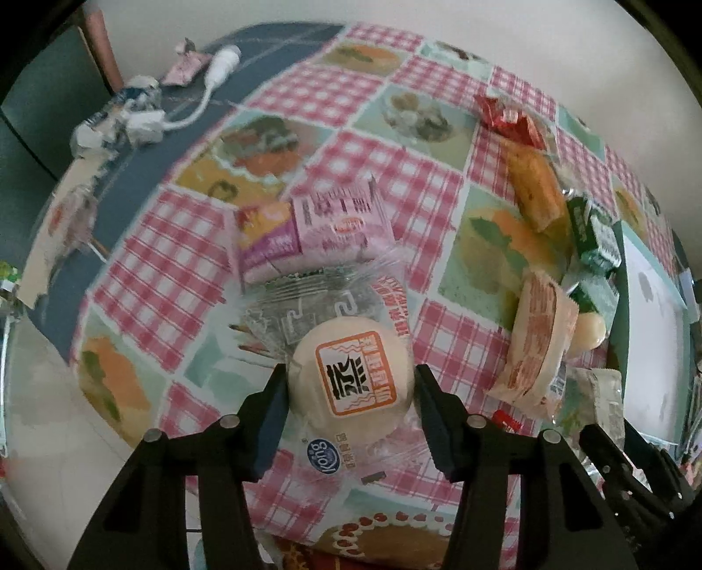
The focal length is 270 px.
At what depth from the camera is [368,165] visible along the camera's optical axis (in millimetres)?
201

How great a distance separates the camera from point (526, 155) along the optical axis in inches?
6.95

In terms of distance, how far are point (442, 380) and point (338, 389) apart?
9.0 centimetres

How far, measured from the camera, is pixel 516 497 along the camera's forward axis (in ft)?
0.413

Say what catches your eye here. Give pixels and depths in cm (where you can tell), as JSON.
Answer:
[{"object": "round white bun", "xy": [354, 350], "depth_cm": 9.6}, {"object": "white cable", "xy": [210, 83]}, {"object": "checked tablecloth", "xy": [152, 254], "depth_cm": 16.9}]

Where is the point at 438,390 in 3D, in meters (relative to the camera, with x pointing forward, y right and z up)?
(0.091, 0.032, -0.032)

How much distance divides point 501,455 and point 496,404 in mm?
115

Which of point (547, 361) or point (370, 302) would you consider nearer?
point (370, 302)

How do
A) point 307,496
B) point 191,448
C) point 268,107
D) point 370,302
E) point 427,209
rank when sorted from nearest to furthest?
point 191,448
point 370,302
point 307,496
point 427,209
point 268,107

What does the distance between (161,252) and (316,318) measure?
155 mm

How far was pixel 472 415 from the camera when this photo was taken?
0.075 m

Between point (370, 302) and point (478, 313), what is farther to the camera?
point (478, 313)

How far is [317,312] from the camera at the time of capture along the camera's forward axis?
0.105m

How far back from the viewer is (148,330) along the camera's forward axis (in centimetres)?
15.0

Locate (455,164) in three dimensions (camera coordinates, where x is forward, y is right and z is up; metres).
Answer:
(0.209, 0.096, 0.124)

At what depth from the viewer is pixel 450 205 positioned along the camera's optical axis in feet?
0.637

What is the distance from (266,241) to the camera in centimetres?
13.9

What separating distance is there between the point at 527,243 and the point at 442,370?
0.444 ft
